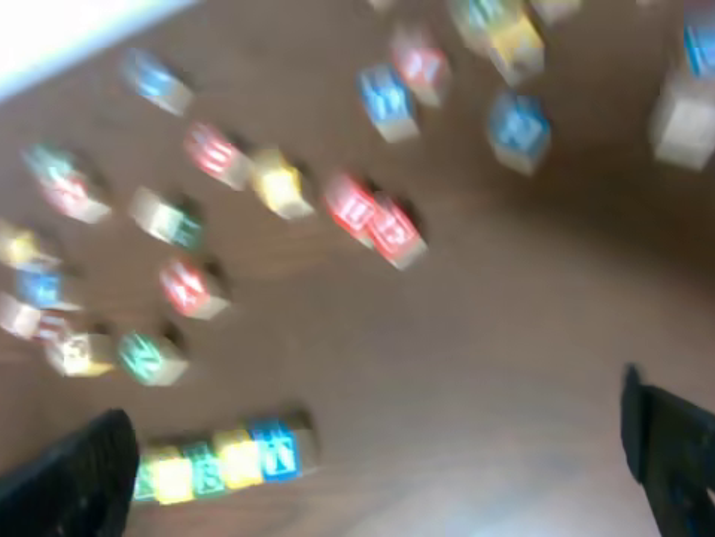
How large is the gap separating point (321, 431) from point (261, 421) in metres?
0.05

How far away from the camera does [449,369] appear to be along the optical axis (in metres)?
0.35

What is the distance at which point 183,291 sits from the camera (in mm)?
407

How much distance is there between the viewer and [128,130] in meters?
0.53

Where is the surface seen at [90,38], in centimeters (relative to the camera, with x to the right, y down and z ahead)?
(-31.0, -26.7, 56.3)

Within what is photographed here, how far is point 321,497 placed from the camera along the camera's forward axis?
14.13 inches

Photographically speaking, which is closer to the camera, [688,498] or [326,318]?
[688,498]

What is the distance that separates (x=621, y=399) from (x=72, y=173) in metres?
0.53

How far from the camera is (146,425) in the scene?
0.43 metres

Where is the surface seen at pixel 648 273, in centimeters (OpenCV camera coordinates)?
(19.5, 0.3, 31.7)

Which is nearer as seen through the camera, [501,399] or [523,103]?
[501,399]

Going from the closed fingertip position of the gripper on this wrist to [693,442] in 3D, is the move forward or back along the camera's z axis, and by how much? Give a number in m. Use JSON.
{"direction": "back", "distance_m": 0.021}

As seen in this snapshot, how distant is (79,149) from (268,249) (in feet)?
0.94

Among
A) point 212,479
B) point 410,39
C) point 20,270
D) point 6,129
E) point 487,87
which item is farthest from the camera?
point 6,129

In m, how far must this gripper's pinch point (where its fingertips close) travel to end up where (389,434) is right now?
0.27

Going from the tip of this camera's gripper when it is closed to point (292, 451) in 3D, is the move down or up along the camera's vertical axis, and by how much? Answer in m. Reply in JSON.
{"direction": "down", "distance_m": 0.094}

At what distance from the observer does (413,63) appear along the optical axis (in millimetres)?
383

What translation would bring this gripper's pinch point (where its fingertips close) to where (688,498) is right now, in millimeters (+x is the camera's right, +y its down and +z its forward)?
(54, 5, -15)

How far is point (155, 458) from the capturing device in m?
0.42

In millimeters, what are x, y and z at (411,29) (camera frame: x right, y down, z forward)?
(49, -214, 430)

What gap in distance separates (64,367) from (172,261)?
15.2 centimetres

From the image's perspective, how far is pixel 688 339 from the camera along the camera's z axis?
29.9 centimetres

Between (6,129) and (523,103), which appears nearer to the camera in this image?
(523,103)

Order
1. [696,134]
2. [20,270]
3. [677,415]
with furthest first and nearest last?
[20,270] → [696,134] → [677,415]

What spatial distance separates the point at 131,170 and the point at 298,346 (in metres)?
0.28

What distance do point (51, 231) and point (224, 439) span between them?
321mm

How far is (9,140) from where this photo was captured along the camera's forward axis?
594mm
